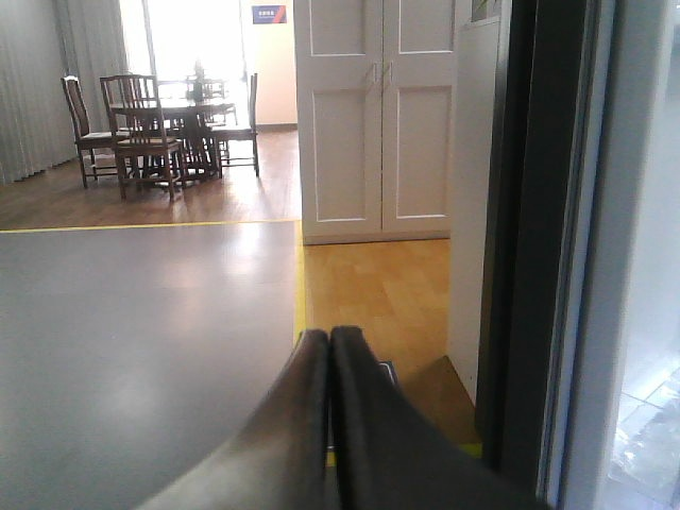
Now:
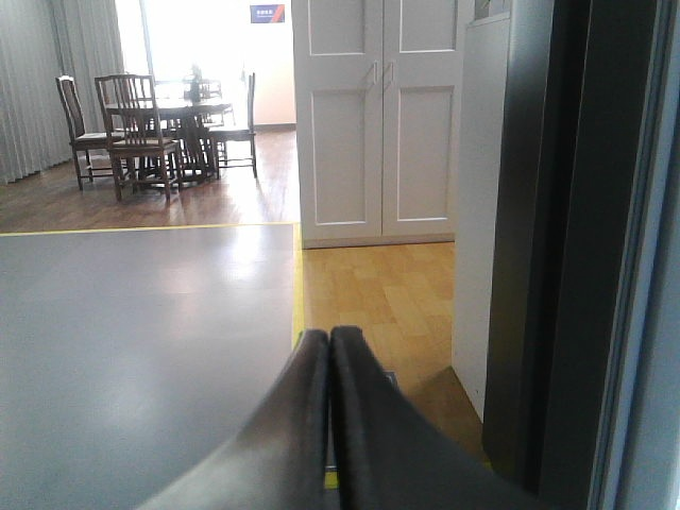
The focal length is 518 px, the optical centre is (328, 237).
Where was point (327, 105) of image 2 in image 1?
[328, 105]
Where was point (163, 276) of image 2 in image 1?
[167, 271]
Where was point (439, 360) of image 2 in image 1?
[435, 350]
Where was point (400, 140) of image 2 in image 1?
[398, 139]
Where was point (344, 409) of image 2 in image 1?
on the gripper
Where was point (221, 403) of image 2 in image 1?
[224, 391]
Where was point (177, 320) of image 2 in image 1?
[182, 313]
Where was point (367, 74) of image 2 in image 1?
[366, 75]
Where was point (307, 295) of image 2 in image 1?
[308, 290]
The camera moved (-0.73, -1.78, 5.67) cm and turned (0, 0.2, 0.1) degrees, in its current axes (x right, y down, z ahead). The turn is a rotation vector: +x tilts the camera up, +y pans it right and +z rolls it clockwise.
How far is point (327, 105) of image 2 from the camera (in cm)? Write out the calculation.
Same point in image 1: (328, 105)
Lens distortion: small
With the camera's turn undone = (328, 105) rotated by (0, -0.2, -0.1) degrees = (326, 105)
Shift in x = 326 - 327 = -1 px, too small to triangulate
Depth by eye ≈ 242.8 cm
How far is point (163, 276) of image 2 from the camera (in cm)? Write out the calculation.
Same point in image 1: (167, 271)
Lens distortion: small
With the camera's turn undone = (167, 271) rotated by (0, -0.2, -0.1) degrees = (165, 271)
Shift in y = 271 - 276 = -5 px, too small to triangulate
Depth by eye ≈ 238.8 cm
